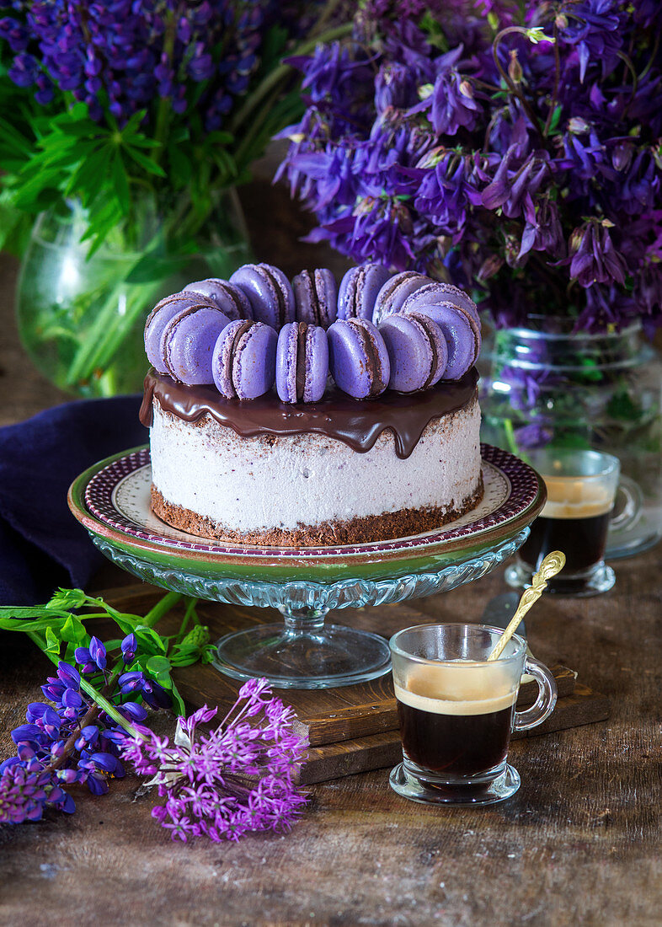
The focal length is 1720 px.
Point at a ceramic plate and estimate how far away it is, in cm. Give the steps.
Location: (165, 545)
Edge pixels: (76, 516), (524, 527)
Span in pixels = sqrt((524 - 76)^2 + (527 - 516)^2) = 448 px
Real span ≈ 23.0 cm
Distance = focal length * real span / span in pixels = 1720 * 23.0 / 448 = 88.3 cm
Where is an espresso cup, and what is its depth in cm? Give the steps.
Location: (461, 711)
Edge pixels: (452, 804), (468, 626)
Span in pixels = sqrt((468 - 452)^2 + (804 - 626)^2) = 179 px
Real span ≈ 8.6 cm
Distance = focal length * real span / span in pixels = 1720 * 8.6 / 179 = 82.6 cm
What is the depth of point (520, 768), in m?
0.865
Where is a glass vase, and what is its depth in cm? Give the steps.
Location: (114, 285)
Edge pixels: (26, 350), (235, 197)
Span in pixels = sqrt((235 - 26)^2 + (350 - 197)^2) = 259 px
Real span ≈ 18.9 cm
Distance = focal length * real span / span in pixels = 1720 * 18.9 / 259 = 125.5 cm
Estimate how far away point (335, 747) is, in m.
0.863
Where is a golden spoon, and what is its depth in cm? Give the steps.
Location: (531, 597)
Edge pixels: (488, 661), (560, 550)
Span in pixels = sqrt((560 - 488)^2 + (661 - 550)^2) = 132 px
Real span ≈ 6.4 cm
Distance = focal length * real span / span in pixels = 1720 * 6.4 / 132 = 83.4 cm
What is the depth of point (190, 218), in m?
1.249
